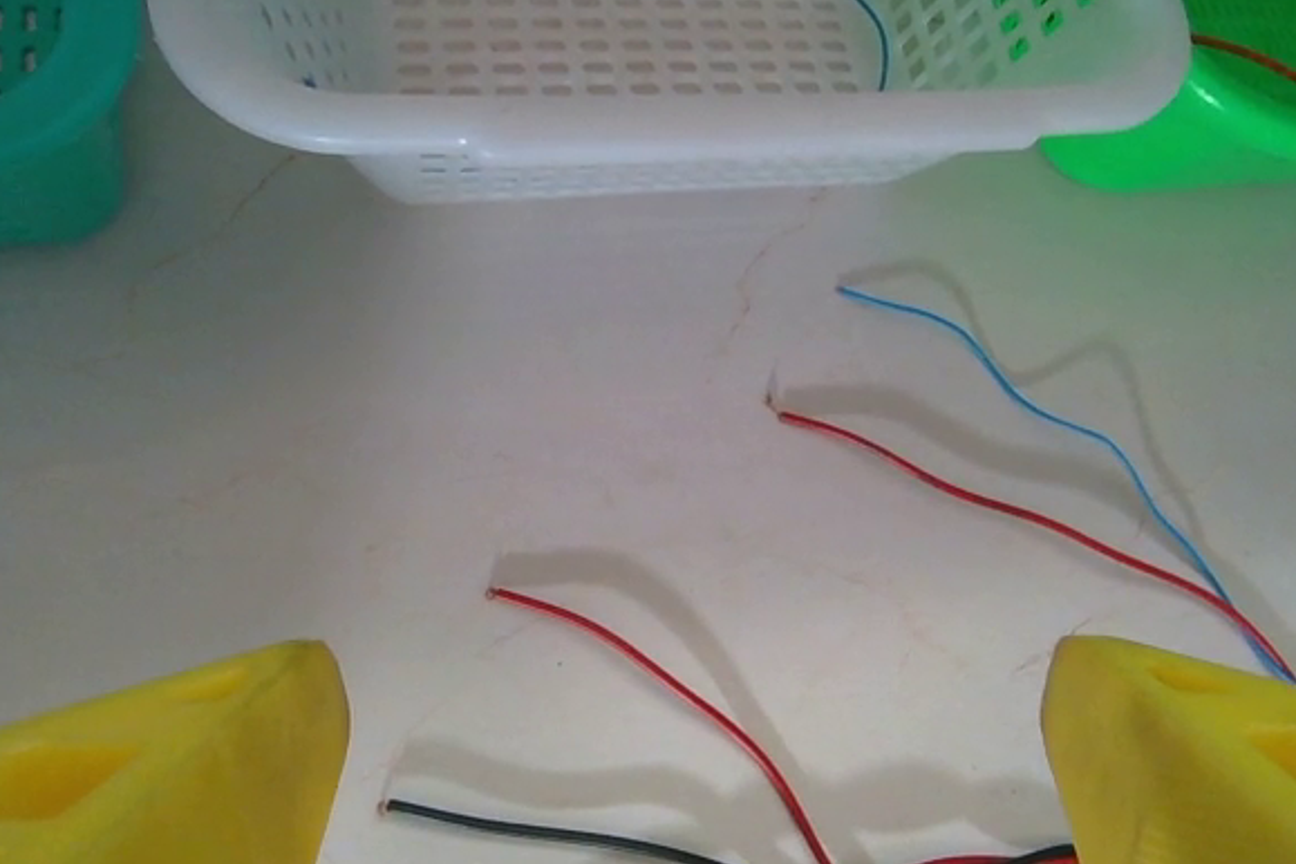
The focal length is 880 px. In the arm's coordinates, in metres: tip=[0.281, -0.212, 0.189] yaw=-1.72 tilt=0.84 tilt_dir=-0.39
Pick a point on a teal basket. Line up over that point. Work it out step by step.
Teal basket: pixel (59, 124)
Spot straight below the gripper: (535, 689)
Offset right in the image ≈ -0.107 m
Offset up in the image ≈ 0.101 m
Image right, in the arm's axes = (cos(yaw), sin(yaw)) = (cos(-1.72), sin(-1.72)) = (-0.149, -0.989)
Image up, in the arm's axes = (-sin(yaw), cos(yaw)) = (0.989, -0.149)
Move = offset right · image right + offset up · image up = -0.107 · (-0.149, -0.989) + 0.101 · (0.989, -0.149) = (0.116, 0.091) m
Target = tip + move = (0.281, -0.212) + (0.116, 0.091) = (0.397, -0.121) m
Distance to move = √(0.116² + 0.091²) = 0.147 m
Lined up before the move (within 0.02 m)? 0.147 ≥ 0.02, so no
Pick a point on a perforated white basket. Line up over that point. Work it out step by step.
Perforated white basket: pixel (616, 16)
Spot straight below the gripper: (535, 689)
Offset right in the image ≈ 0.016 m
Offset up in the image ≈ 0.232 m
Image right, in the arm's axes = (cos(yaw), sin(yaw)) = (cos(-1.72), sin(-1.72)) = (-0.149, -0.989)
Image up, in the arm's axes = (-sin(yaw), cos(yaw)) = (0.989, -0.149)
Move = offset right · image right + offset up · image up = 0.016 · (-0.149, -0.989) + 0.232 · (0.989, -0.149) = (0.227, -0.050) m
Target = tip + move = (0.281, -0.212) + (0.227, -0.050) = (0.508, -0.262) m
Distance to move = √(0.227² + (-0.050)²) = 0.232 m
Lined up before the move (within 0.02 m)? 0.232 ≥ 0.02, so no
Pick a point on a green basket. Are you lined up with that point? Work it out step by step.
Green basket: pixel (1238, 124)
Spot straight below the gripper: (535, 689)
Offset right in the image ≈ 0.187 m
Offset up in the image ≈ 0.154 m
Image right, in the arm's axes = (cos(yaw), sin(yaw)) = (cos(-1.72), sin(-1.72)) = (-0.149, -0.989)
Image up, in the arm's axes = (-sin(yaw), cos(yaw)) = (0.989, -0.149)
Move = offset right · image right + offset up · image up = 0.187 · (-0.149, -0.989) + 0.154 · (0.989, -0.149) = (0.124, -0.208) m
Target = tip + move = (0.281, -0.212) + (0.124, -0.208) = (0.405, -0.420) m
Distance to move = √(0.124² + (-0.208)²) = 0.242 m
Lined up (within 0.02 m)? 0.242 ≥ 0.02, so no
